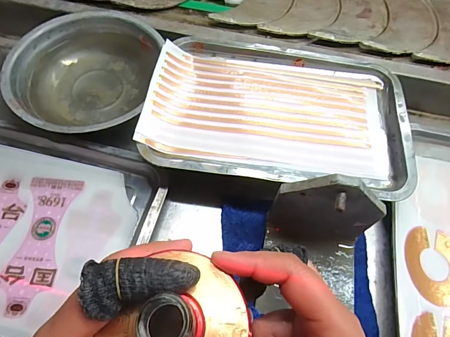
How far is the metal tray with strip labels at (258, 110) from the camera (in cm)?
39.3
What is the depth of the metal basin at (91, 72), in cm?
42.6
